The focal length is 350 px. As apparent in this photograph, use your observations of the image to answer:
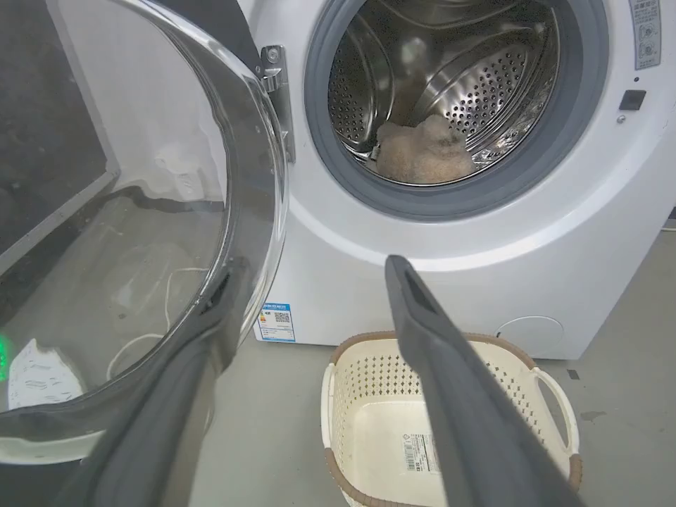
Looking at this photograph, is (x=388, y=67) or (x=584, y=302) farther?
(x=388, y=67)

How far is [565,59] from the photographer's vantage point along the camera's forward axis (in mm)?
380

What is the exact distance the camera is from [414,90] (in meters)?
0.743

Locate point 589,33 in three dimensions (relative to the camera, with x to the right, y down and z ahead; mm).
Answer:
(261, -228, 347)

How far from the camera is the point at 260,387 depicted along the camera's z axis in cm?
64.9

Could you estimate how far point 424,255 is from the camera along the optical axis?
0.542 meters

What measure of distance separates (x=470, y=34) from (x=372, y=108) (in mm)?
237

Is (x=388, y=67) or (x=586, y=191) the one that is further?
(x=388, y=67)

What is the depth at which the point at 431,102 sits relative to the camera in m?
0.746

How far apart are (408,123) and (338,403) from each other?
0.602m

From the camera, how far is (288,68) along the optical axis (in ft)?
1.309

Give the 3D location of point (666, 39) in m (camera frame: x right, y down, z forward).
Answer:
(0.344, -0.223, 0.344)

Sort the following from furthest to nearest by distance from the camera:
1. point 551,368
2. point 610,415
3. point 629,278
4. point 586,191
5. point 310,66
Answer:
point 551,368 > point 610,415 > point 629,278 > point 586,191 > point 310,66

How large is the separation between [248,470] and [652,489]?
1.977 ft

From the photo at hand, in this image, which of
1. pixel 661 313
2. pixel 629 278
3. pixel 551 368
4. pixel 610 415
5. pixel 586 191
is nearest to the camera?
pixel 586 191

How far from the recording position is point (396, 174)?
69.1 centimetres

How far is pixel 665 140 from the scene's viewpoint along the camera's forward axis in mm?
390

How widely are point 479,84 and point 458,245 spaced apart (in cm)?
36.6

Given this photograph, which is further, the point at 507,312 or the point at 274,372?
the point at 274,372

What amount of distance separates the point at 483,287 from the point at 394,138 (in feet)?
1.121

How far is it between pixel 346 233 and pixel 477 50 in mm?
475

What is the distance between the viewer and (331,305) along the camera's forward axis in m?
0.611

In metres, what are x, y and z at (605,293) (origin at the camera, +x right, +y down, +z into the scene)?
(0.412, 0.063, 0.537)
